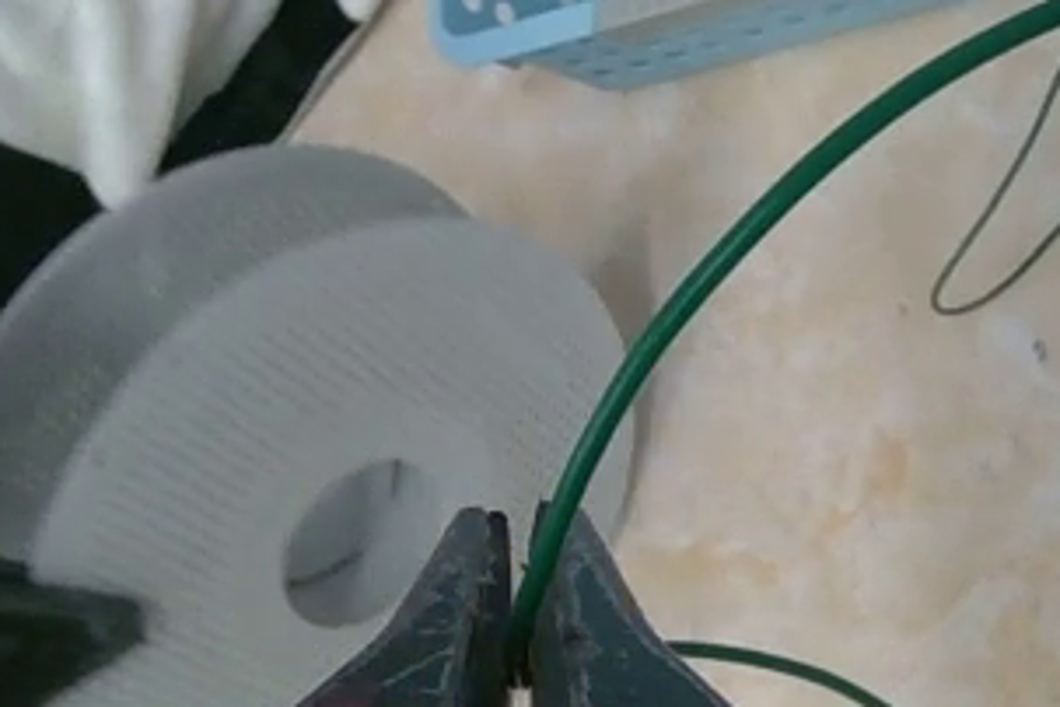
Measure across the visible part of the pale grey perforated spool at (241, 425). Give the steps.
Real span ≈ 14.2 cm
Edges: (48, 580), (491, 226)
Apparent span = √((491 − 48)² + (580 − 226)²) = 567 px
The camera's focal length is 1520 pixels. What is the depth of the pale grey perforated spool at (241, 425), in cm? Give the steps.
Distance = focal length × real span / apparent span = 1520 × 14.2 / 567 = 38.1 cm
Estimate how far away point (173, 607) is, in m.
0.39
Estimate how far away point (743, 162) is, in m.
0.50
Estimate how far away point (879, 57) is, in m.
0.47
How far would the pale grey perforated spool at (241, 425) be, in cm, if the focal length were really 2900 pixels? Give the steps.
Distance = focal length × real span / apparent span = 2900 × 14.2 / 567 = 72.6 cm
